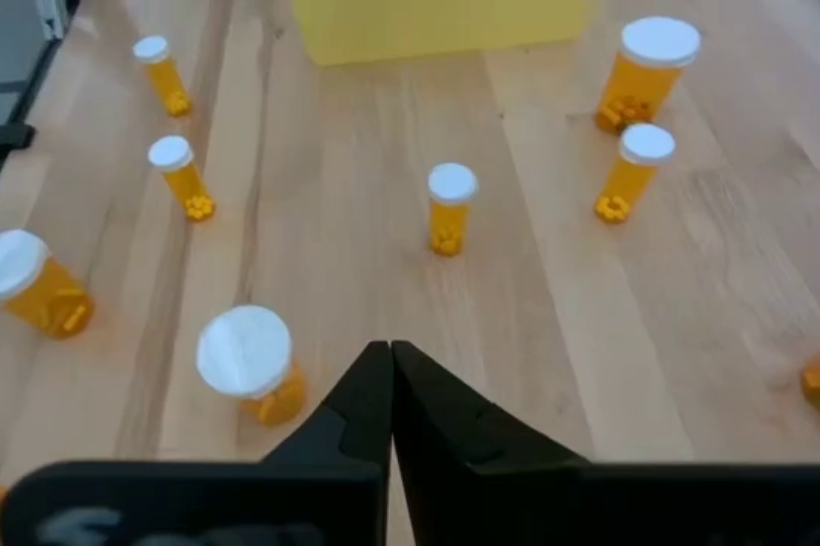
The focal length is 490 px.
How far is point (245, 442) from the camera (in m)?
0.27
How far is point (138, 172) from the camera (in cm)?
39.6
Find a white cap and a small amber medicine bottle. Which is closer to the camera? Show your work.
White cap: pixel (243, 354), depth ~ 22.8 cm
Small amber medicine bottle: pixel (659, 38), depth ~ 30.5 cm
Compare the depths: 22.8 < 30.5
Closer: white cap
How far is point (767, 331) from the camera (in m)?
0.27
